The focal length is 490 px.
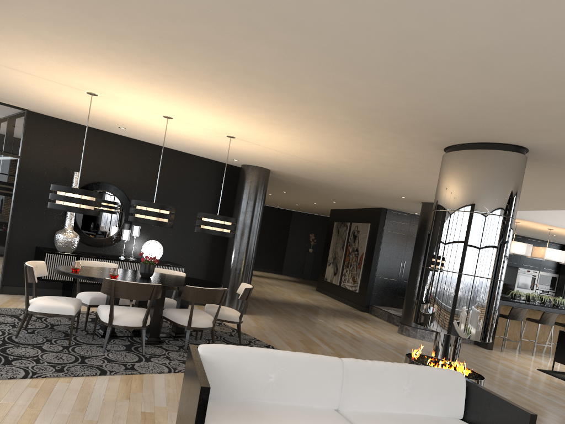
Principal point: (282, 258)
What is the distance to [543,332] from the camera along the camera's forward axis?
11.0 metres

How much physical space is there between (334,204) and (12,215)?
29.0 feet

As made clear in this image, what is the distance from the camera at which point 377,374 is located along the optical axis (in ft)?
10.8

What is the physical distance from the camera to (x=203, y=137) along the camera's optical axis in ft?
22.6

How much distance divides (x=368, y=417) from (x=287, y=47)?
2423 mm

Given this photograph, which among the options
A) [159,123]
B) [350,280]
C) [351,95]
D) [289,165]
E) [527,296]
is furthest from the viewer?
[350,280]

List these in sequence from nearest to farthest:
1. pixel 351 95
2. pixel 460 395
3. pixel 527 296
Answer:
pixel 460 395 < pixel 351 95 < pixel 527 296

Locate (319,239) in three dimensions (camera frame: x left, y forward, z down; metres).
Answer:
(-1.56, 20.38, -0.81)

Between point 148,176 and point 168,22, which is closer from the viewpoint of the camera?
point 168,22

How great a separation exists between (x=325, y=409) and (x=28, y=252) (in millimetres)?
6007

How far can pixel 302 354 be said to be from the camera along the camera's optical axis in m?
3.22

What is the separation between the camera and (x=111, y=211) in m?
8.01

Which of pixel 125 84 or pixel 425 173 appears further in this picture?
pixel 425 173

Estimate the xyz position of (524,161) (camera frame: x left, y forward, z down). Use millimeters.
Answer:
(-2252, 4523, -902)

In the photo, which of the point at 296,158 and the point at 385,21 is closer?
the point at 385,21

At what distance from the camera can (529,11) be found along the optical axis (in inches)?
87.4

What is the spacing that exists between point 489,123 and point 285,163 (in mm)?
4299

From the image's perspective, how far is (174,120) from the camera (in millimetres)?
6051

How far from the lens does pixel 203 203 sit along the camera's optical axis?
9030 millimetres

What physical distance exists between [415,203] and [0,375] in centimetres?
853

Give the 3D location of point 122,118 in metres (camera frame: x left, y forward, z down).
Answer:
(2.14, 6.50, -1.87)

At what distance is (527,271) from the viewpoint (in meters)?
13.8

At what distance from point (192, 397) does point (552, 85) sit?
2.83 metres
